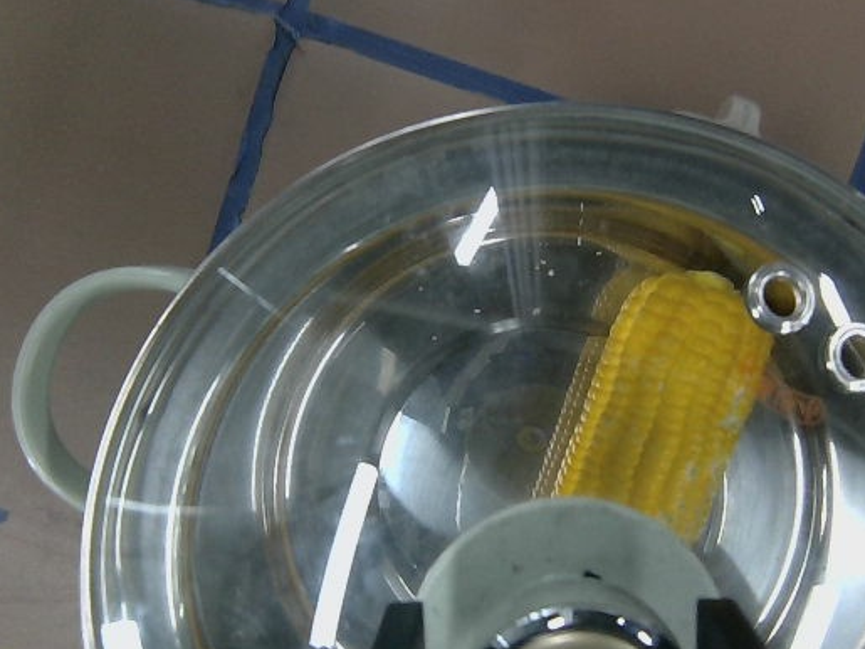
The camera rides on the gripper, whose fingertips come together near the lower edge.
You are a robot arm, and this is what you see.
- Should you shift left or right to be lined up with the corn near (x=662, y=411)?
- right
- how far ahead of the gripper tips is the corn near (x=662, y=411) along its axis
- 7.9 cm
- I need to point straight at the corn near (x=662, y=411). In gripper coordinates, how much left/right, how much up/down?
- right 3.7 cm / up 3.4 cm
